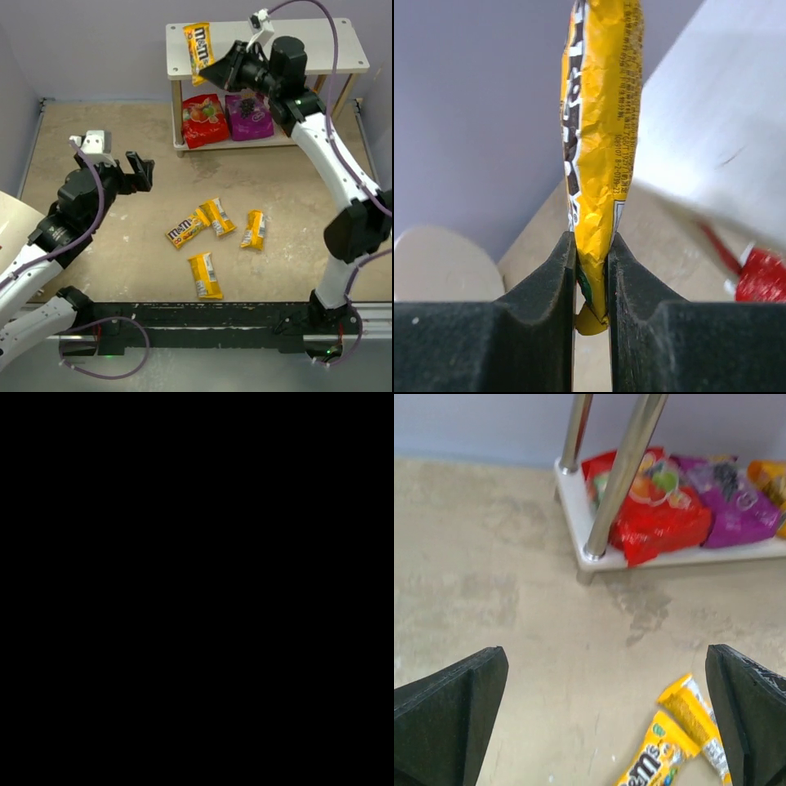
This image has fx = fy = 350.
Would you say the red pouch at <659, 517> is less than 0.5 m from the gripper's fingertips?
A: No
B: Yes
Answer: B
